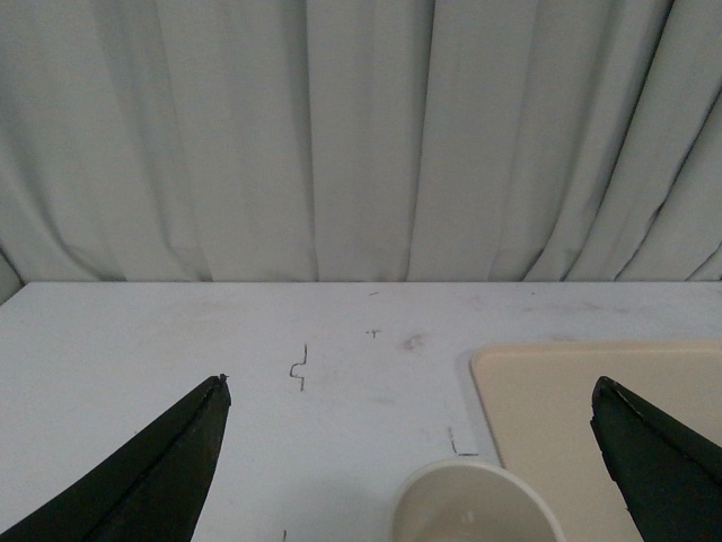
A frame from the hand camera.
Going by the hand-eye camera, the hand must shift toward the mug down.
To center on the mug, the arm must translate right.
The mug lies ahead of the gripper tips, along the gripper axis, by 9.7 cm.
